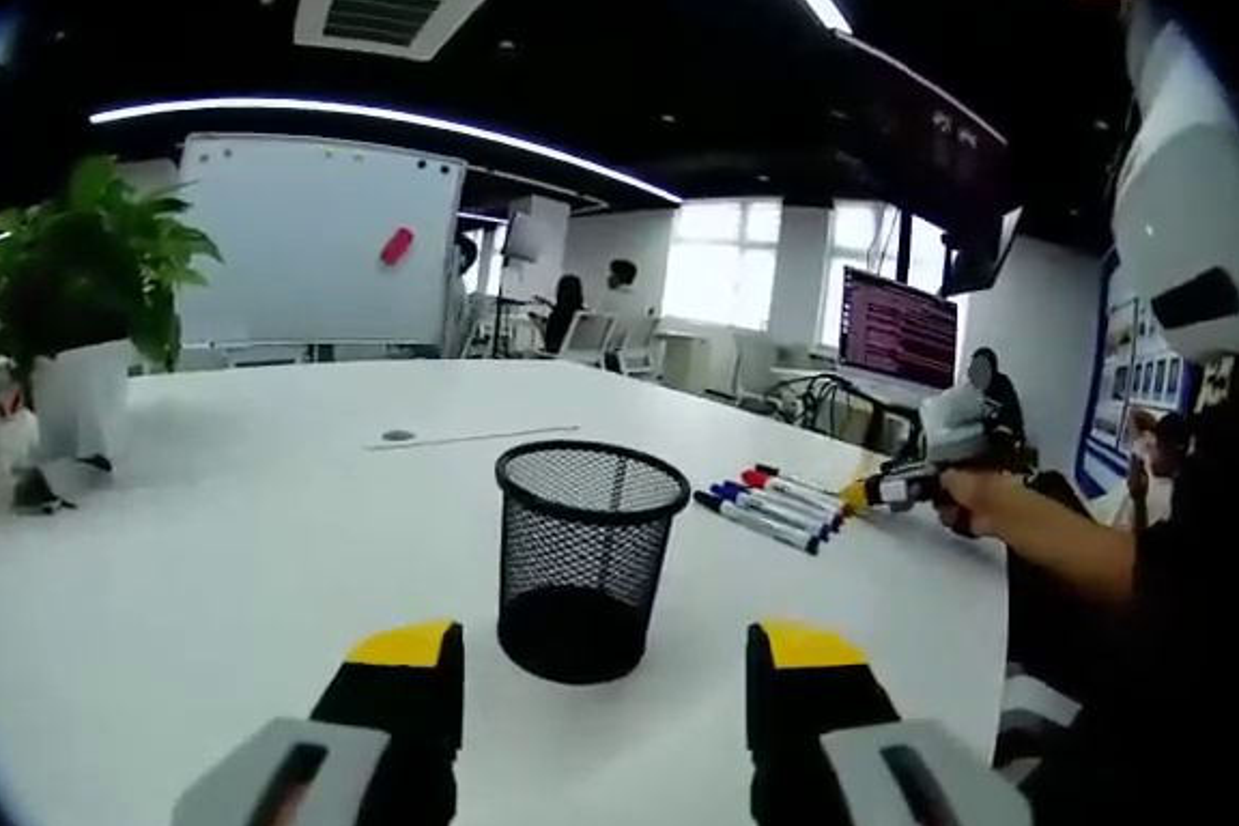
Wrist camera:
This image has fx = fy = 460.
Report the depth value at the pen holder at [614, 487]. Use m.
Approximately 0.252 meters.
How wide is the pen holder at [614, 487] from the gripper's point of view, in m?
Maybe 0.072 meters.
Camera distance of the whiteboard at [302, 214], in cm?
That's 100.9 centimeters.
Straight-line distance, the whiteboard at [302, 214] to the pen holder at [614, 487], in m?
It comes to 1.304 meters.
